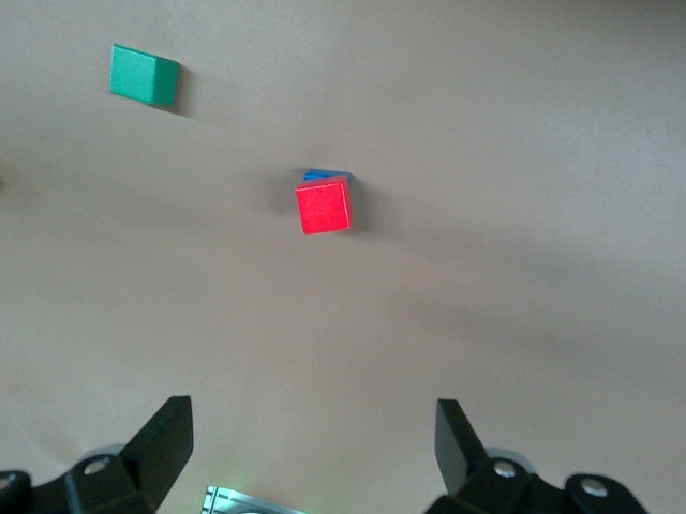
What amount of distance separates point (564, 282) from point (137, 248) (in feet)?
1.843

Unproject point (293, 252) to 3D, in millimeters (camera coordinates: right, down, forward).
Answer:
(-68, -9, 541)

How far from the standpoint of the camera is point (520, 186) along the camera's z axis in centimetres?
49.3

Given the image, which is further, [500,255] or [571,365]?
[571,365]

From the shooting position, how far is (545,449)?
1.998ft

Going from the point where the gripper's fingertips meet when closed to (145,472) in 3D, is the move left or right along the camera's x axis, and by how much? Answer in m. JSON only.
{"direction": "left", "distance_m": 0.045}

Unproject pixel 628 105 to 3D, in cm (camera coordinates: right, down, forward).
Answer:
(31.5, -17.1, 45.7)

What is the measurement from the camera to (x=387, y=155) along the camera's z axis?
0.494 metres

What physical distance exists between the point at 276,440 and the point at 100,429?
0.289 meters

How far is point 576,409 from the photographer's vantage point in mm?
584

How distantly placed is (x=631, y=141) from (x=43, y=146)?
0.712 m

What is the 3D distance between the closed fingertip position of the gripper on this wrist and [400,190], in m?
0.378

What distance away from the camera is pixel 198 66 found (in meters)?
0.477

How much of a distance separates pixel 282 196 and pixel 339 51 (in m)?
0.179

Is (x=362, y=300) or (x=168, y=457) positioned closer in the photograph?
(x=168, y=457)

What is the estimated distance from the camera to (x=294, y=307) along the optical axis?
0.567m

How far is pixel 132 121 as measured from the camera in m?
0.503

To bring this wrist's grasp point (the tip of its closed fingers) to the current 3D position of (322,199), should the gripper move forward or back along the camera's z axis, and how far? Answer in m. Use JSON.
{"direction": "forward", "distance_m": 0.254}

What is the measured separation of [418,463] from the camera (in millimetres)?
635

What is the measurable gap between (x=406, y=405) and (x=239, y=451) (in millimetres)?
278

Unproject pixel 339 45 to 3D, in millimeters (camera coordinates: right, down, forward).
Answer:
(-7, -238, 460)

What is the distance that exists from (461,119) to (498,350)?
309 millimetres

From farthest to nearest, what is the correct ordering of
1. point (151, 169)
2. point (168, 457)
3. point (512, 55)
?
point (151, 169) > point (512, 55) > point (168, 457)

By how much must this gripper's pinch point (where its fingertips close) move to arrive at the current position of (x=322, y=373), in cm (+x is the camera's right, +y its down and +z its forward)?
(-2.3, 10.5, 43.2)

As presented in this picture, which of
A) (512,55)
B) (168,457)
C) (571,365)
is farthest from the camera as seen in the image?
(571,365)

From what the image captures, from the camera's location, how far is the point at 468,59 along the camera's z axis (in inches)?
17.88

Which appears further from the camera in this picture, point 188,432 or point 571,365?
point 571,365
